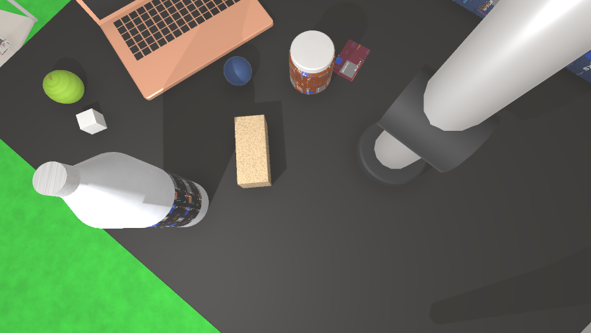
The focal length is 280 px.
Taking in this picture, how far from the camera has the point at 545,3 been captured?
196mm

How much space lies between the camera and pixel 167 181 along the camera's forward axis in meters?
0.387

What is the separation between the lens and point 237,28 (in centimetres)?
61.8

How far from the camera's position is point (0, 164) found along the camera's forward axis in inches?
51.87

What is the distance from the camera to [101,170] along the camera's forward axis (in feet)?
0.954

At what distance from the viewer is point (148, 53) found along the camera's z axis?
0.606 meters

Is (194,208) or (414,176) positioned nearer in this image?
(194,208)

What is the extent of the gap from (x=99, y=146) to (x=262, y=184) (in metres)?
0.350

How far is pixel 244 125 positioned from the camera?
524 millimetres

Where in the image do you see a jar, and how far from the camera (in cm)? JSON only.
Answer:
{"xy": [311, 61], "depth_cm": 50.6}

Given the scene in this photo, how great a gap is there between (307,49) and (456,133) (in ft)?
0.978

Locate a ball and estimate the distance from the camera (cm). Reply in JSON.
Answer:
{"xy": [237, 71], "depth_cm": 55.3}

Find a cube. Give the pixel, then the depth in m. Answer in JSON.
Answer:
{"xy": [91, 121], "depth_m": 0.556}

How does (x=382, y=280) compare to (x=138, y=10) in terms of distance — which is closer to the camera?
(x=382, y=280)

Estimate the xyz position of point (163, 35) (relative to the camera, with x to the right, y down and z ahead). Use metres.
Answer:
(-0.286, -0.283, 0.616)

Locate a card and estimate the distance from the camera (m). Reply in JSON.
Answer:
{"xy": [350, 60], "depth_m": 0.612}

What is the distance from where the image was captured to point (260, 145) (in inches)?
20.33

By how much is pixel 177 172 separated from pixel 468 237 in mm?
575

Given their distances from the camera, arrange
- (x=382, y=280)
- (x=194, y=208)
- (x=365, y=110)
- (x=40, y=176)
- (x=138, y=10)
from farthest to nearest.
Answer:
(x=138, y=10) → (x=365, y=110) → (x=382, y=280) → (x=194, y=208) → (x=40, y=176)

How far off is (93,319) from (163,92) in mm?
1129

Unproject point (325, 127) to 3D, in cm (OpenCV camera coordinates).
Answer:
(6.1, -7.9, 58.3)
